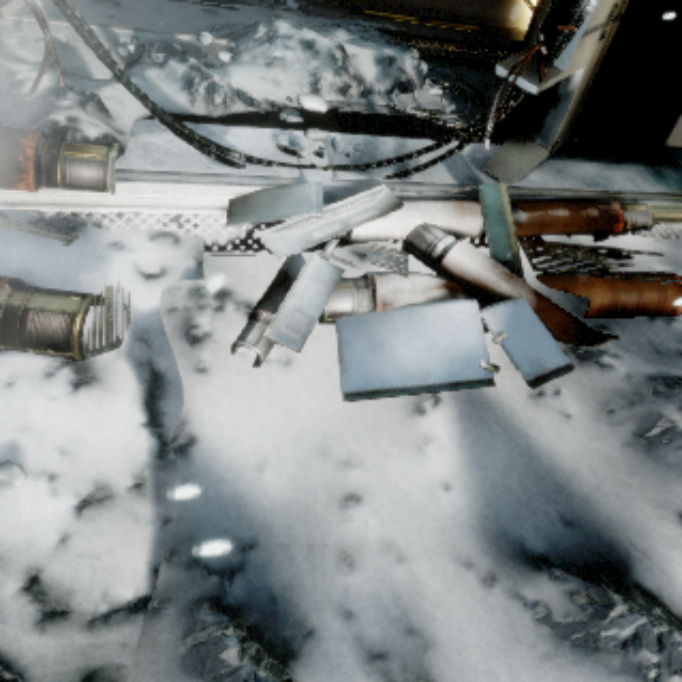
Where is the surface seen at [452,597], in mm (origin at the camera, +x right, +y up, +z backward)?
(507, -1089, -3076)

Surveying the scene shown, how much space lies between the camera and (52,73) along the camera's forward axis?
4378 mm

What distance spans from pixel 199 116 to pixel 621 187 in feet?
10.0

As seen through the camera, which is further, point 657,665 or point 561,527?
point 561,527

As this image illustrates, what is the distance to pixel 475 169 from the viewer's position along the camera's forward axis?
15.2 feet

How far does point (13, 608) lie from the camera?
2.73 m

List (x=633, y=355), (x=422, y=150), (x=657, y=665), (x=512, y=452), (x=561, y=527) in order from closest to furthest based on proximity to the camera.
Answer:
1. (x=657, y=665)
2. (x=561, y=527)
3. (x=512, y=452)
4. (x=633, y=355)
5. (x=422, y=150)

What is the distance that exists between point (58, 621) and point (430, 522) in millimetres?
1503

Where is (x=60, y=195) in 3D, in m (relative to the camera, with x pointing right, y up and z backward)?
(-1.45, 0.81, -3.91)

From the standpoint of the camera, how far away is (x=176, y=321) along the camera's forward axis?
3753 mm

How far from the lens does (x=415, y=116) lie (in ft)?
16.3

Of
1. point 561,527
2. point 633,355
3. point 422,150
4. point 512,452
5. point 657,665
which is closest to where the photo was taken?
point 657,665

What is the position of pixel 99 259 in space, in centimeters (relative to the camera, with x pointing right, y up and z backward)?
(-122, 45, -383)

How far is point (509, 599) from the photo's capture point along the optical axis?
3.05 meters

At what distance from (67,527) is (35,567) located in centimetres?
18

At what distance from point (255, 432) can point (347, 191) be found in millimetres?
1615

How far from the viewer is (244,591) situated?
9.85 ft

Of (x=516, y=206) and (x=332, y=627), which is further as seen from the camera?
(x=516, y=206)

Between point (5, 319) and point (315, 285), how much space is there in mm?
1367

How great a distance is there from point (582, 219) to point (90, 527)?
3.38m

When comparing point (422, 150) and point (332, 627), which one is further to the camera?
point (422, 150)

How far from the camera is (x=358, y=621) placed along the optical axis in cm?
295

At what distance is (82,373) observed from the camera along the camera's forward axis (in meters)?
3.35
